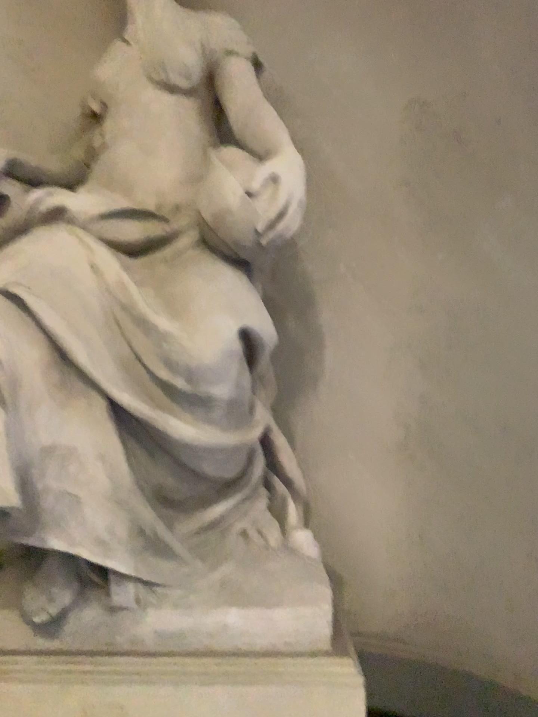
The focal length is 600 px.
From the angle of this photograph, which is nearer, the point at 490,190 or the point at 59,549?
the point at 59,549

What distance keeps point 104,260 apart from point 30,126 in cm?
158

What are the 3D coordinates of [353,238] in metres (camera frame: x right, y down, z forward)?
(0.40, -0.58, 2.92)

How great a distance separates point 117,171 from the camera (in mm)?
2391

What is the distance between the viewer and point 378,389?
2.79 meters

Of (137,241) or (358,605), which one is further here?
(358,605)

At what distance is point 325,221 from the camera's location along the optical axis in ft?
9.84

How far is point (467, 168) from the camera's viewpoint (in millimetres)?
2566

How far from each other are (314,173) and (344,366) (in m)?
1.01

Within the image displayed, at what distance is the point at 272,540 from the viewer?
228 cm

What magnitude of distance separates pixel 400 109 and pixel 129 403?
199 cm

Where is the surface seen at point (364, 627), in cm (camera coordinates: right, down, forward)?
(43, 123, 272)

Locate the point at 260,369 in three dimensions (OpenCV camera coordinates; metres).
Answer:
(-0.04, 0.05, 2.37)

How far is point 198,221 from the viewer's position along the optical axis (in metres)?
2.00

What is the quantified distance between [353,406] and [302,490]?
46 cm

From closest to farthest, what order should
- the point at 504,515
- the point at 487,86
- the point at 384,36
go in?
the point at 504,515
the point at 487,86
the point at 384,36

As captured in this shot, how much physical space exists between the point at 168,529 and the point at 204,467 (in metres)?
0.24

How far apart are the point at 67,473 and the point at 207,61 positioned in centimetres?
183

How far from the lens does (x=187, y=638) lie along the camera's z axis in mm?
1883

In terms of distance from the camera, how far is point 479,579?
2.41 m

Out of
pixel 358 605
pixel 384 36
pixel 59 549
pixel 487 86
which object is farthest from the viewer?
pixel 384 36

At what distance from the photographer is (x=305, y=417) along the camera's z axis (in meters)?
2.92

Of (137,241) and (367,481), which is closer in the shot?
(137,241)
